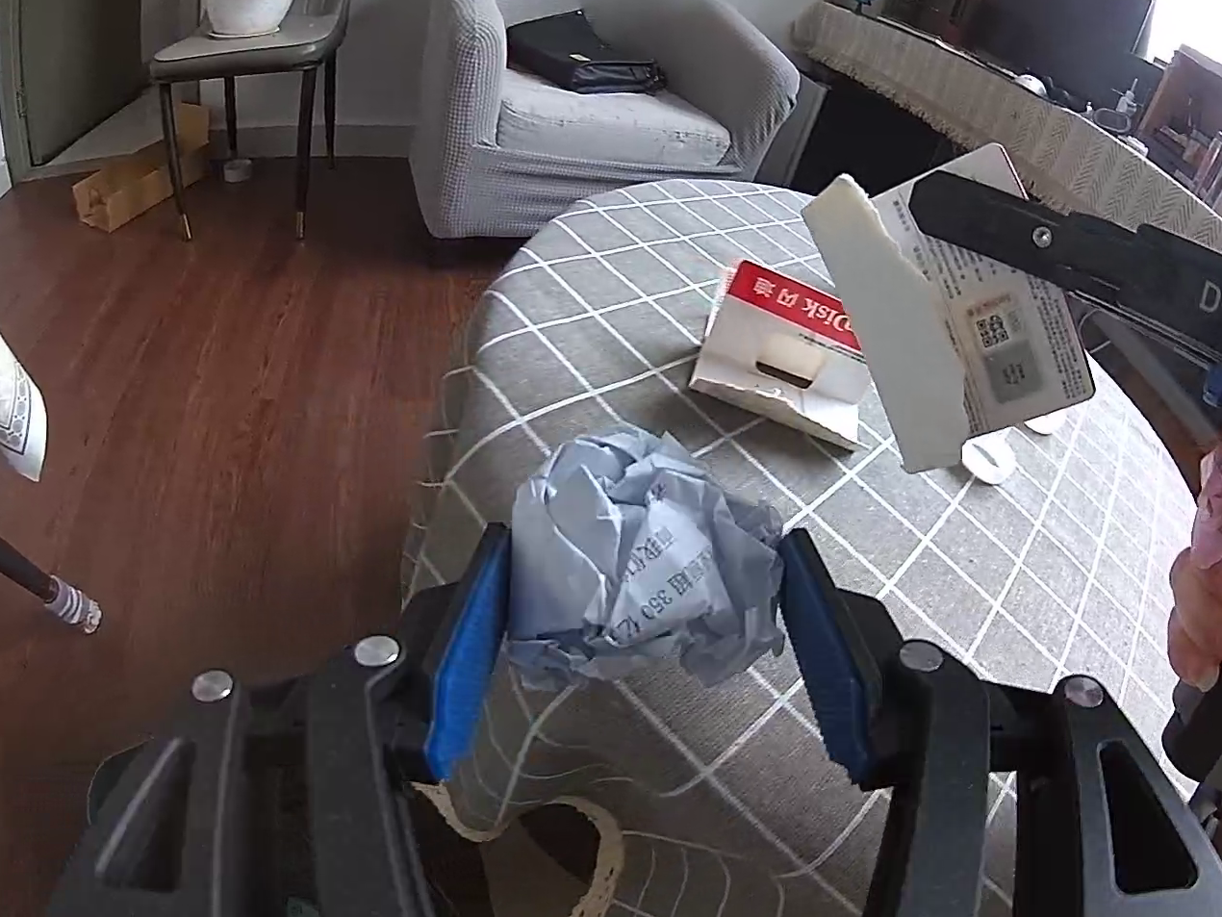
Which would survive longer if the image were gradually cropped from the right: the potted plant @ (265, 2) or the crumpled pale blue paper ball @ (640, 570)?
a. the potted plant
b. the crumpled pale blue paper ball
Answer: a
To avoid crossing, the arm entering from the image's left edge should take which object, the potted plant @ (265, 2) or the crumpled pale blue paper ball @ (640, 570)?
a. the potted plant
b. the crumpled pale blue paper ball
Answer: a
Which of the crumpled pale blue paper ball @ (640, 570) or the potted plant @ (265, 2) leaves more empty space between itself and the bottom of the image?
a. the potted plant
b. the crumpled pale blue paper ball
Answer: a
If the camera focused exactly on the grey armchair @ (593, 98), would the crumpled pale blue paper ball @ (640, 570) be blurred because it lies behind the focus or in front of the focus?
a. in front of the focus
b. behind the focus
Answer: a
A graduated filter darkens the photo progressively toward its bottom edge. Which of the crumpled pale blue paper ball @ (640, 570) or the grey armchair @ (593, 98) gets darkened more?
a. the crumpled pale blue paper ball
b. the grey armchair
Answer: a
If they were matching objects, which would take up fewer pixels in this wrist-camera shot, the grey armchair @ (593, 98) or the crumpled pale blue paper ball @ (640, 570)?
a. the grey armchair
b. the crumpled pale blue paper ball
Answer: a
